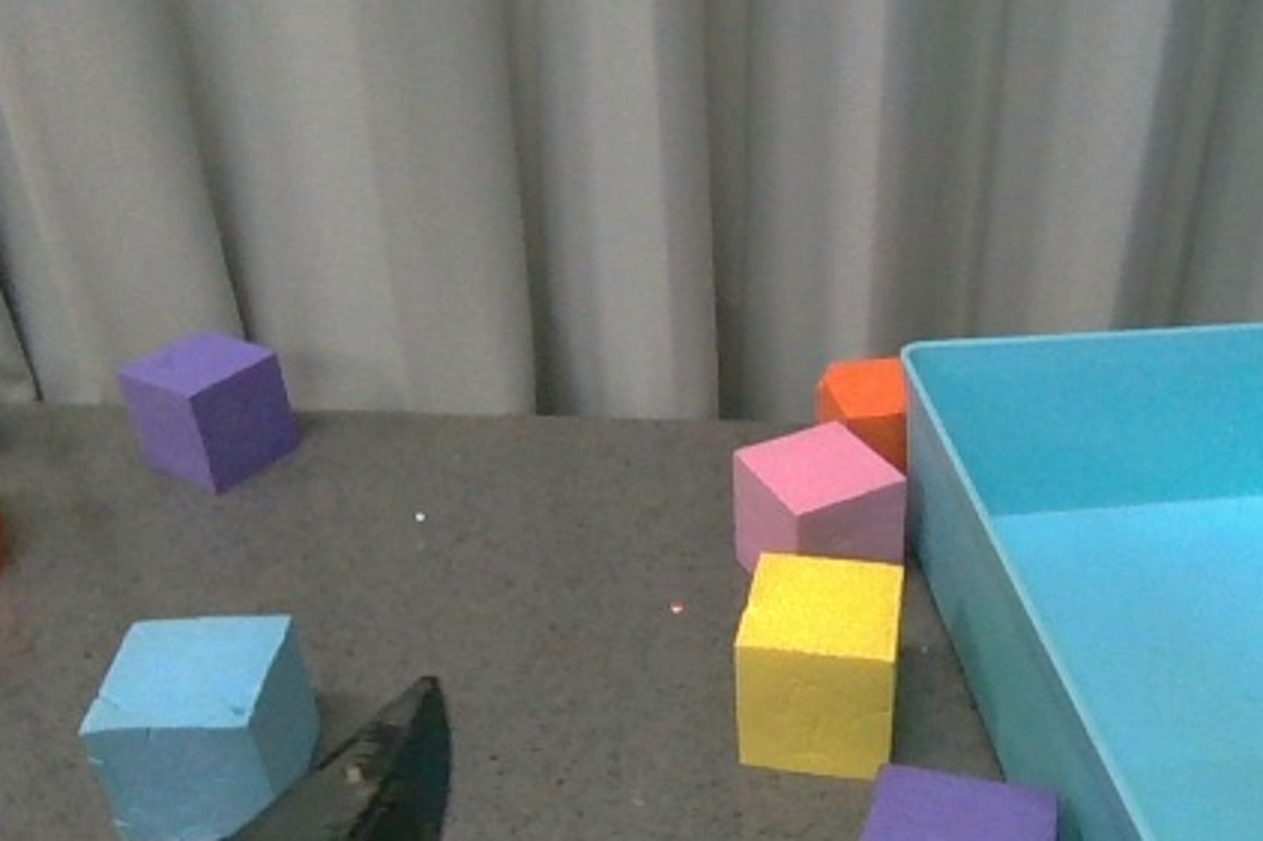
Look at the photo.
Out of the free block at (202, 719) and the turquoise bin at (1180, 525), the one further from the camera is the turquoise bin.
The free block at (202, 719) is approximately 0.09 m in width.
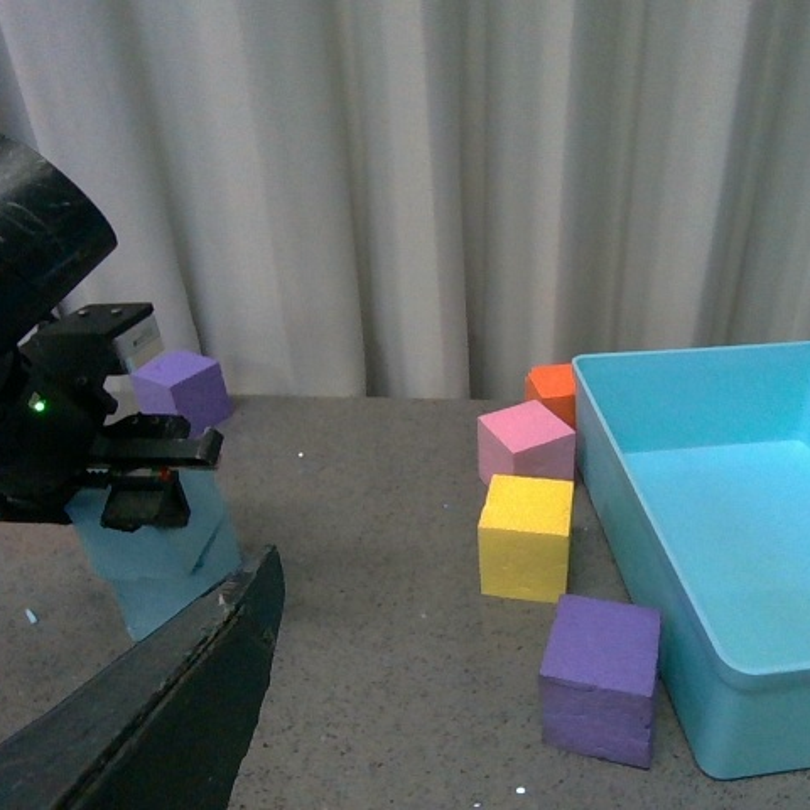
Out of the free block at (599, 662) and the turquoise bin at (738, 463), the one further from the camera is the turquoise bin.
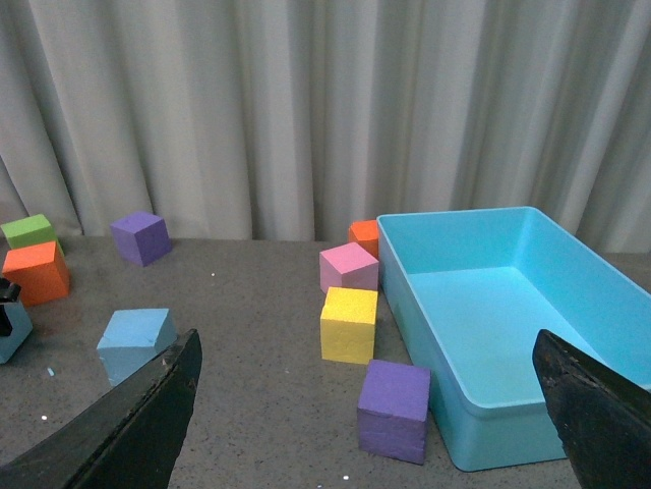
Out of the free block at (392, 406) and the turquoise bin at (475, 280), the one further from the camera is the turquoise bin.
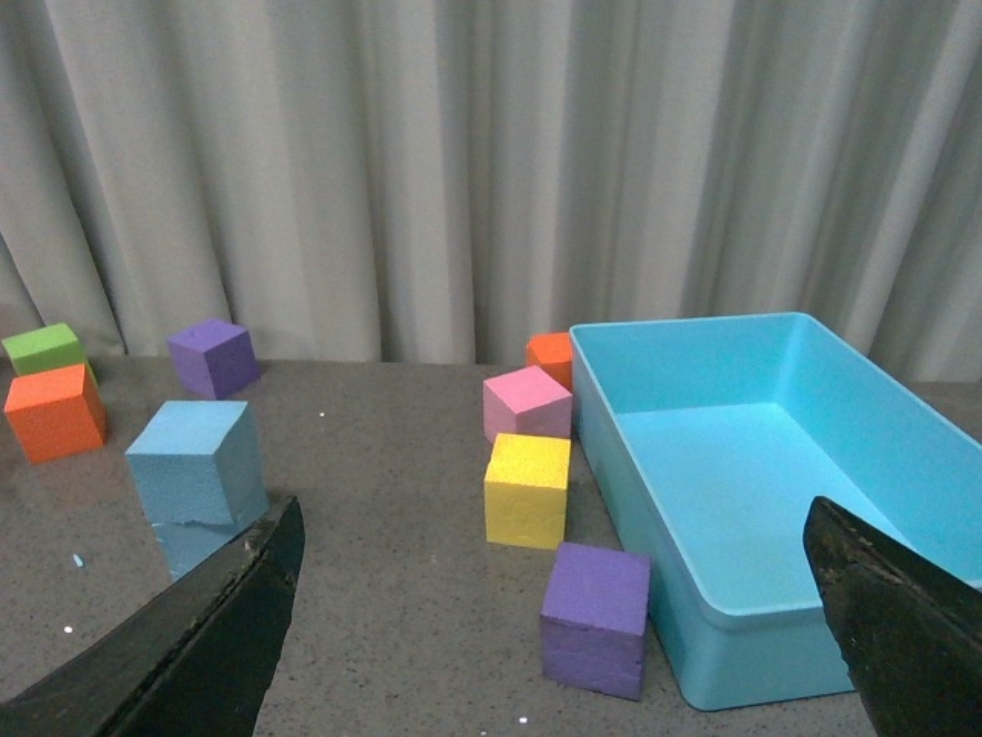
Out of the free block at (594, 607) and the turquoise bin at (717, 423), the one further from the camera is the turquoise bin.
